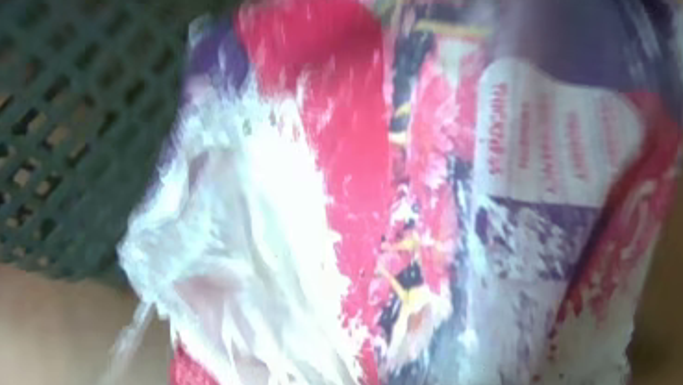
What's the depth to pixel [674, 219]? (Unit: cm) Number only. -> 31
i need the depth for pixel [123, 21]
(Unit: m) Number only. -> 0.53
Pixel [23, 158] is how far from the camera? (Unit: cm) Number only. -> 53
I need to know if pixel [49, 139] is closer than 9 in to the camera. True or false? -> false
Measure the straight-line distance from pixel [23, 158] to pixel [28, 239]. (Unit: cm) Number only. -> 8
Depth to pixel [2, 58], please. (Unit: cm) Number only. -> 50
